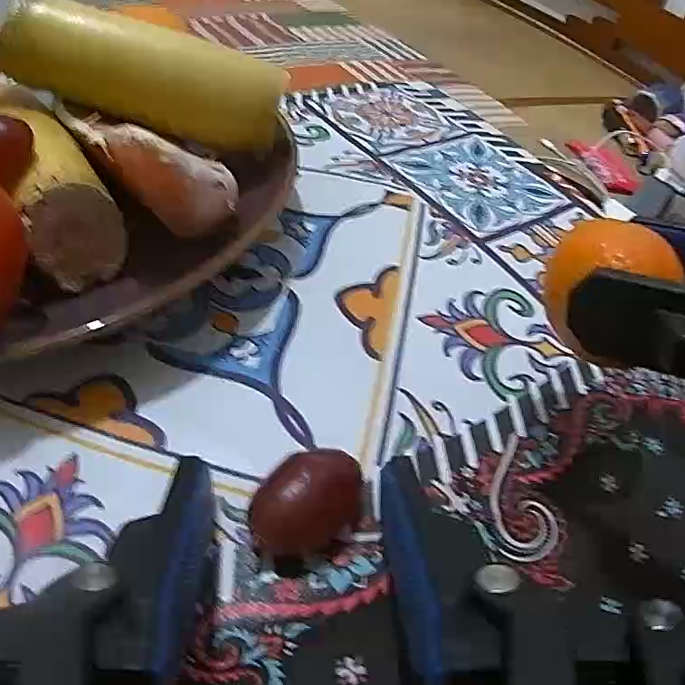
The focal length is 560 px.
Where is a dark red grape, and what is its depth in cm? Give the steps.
Pixel: (305, 501)
Endpoints: (305, 451), (305, 553)
Size in the image = 553 - 451 = 102 px
Physical size ≈ 2.2 cm
Depth = focal length × physical size / size in the image = 560 × 2.2 / 102 = 12.1 cm
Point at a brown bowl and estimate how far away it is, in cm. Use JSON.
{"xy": [242, 227], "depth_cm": 16.1}
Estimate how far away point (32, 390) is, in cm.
14.5
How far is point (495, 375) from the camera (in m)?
0.161
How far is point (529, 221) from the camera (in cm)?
21.9
